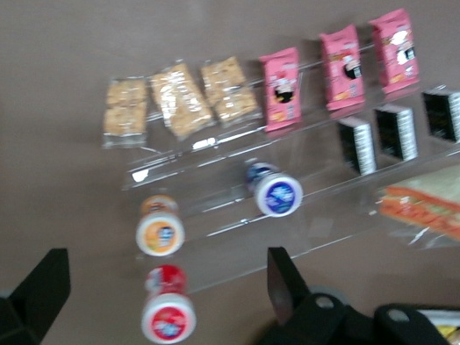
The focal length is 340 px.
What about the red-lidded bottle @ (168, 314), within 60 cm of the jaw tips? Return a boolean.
True
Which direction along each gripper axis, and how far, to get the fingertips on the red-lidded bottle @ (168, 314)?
Left: 1.8 cm, then down: 17.7 cm, then forward: 20.3 cm
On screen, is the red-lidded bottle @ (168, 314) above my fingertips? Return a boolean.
False
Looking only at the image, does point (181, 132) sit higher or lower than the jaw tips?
Higher
